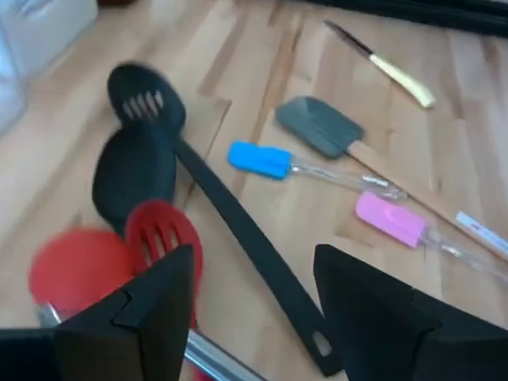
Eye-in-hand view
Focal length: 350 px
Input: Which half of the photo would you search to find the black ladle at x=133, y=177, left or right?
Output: Left.
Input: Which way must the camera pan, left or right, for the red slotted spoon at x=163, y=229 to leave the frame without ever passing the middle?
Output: Right.
